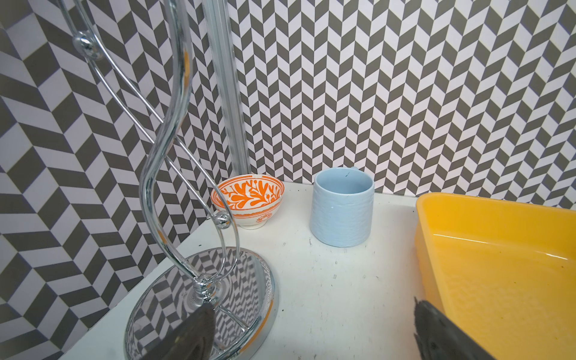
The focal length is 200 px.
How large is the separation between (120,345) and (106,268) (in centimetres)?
10.1

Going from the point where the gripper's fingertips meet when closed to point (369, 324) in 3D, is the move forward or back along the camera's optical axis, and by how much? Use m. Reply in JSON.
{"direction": "forward", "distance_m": 0.121}

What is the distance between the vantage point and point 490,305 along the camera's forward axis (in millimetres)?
228

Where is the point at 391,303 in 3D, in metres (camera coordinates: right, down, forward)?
(0.107, 0.125, 0.235)

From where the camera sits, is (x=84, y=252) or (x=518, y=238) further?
(x=518, y=238)

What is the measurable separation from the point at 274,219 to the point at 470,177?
426 millimetres

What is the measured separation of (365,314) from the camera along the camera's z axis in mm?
225

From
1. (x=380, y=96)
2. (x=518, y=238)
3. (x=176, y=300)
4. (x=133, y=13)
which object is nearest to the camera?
(x=176, y=300)

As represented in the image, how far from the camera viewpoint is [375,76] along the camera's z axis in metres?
0.40

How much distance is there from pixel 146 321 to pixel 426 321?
27.2cm

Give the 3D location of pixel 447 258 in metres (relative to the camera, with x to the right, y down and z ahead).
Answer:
(0.214, 0.094, 0.291)

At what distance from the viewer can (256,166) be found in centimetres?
54.7

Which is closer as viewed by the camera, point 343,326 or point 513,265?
point 343,326

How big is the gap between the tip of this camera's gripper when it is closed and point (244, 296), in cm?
16.3

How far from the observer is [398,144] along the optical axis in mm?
444

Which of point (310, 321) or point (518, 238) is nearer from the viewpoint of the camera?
point (310, 321)

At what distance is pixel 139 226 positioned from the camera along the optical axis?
1.008 feet

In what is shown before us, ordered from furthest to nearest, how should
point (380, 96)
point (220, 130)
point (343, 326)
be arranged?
point (220, 130)
point (380, 96)
point (343, 326)

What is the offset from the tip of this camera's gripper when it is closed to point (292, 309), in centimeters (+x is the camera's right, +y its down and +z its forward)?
(-0.7, 7.8, 13.3)

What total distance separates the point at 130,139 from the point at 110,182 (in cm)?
6.2

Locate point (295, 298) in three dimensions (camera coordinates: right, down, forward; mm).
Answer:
(-4, 122, 240)

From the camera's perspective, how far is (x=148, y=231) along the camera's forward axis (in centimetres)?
32.0

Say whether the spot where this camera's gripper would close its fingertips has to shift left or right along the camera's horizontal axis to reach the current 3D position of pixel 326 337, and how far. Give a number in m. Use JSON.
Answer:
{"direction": "right", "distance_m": 0.028}

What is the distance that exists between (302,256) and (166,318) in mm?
172

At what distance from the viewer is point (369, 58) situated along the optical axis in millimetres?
387

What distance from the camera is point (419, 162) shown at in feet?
1.48

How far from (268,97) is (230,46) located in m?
0.12
